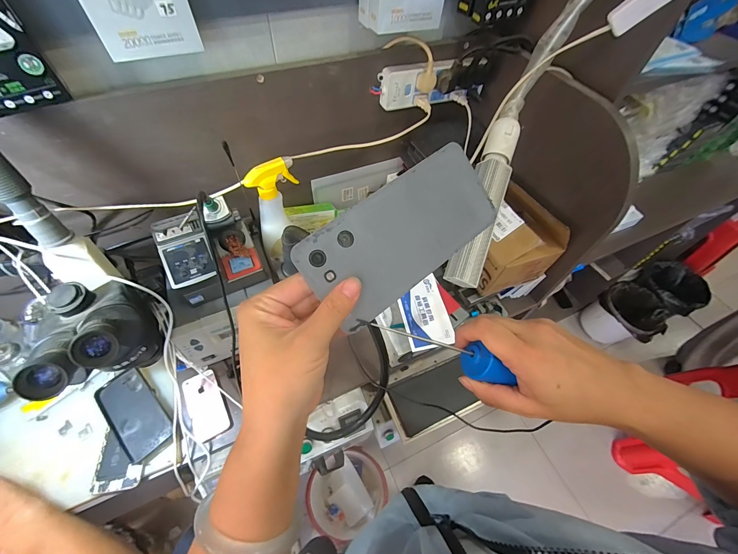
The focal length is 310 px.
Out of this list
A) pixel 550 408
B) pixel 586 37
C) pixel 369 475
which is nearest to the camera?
pixel 550 408

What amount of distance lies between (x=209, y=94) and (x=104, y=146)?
181mm

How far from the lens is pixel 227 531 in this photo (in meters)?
0.187

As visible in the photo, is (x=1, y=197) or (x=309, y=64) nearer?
(x=1, y=197)

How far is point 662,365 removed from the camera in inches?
56.99

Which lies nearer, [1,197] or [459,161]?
[459,161]

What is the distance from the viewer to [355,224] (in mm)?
220

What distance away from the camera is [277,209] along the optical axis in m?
0.582

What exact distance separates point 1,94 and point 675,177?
65.19 inches

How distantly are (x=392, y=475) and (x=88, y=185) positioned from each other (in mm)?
1258

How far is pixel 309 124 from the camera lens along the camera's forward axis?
585 millimetres

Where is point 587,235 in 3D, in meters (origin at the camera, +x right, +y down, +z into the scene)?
(0.405, -0.078, 0.579)

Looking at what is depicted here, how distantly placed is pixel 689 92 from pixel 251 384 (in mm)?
1157

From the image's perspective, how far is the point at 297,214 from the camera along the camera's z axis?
70.8cm

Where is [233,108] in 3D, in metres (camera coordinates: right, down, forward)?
(-0.223, -0.278, 0.515)

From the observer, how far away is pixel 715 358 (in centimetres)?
133.3

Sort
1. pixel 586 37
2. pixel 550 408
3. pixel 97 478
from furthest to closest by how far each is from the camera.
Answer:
pixel 97 478 > pixel 586 37 > pixel 550 408

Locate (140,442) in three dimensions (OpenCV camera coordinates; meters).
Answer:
(-0.390, 0.282, 0.531)

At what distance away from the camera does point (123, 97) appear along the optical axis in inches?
17.74

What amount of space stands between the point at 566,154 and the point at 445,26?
337mm

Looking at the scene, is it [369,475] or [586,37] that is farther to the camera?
[369,475]

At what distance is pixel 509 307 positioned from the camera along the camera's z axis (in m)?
0.716

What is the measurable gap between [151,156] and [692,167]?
1563 millimetres
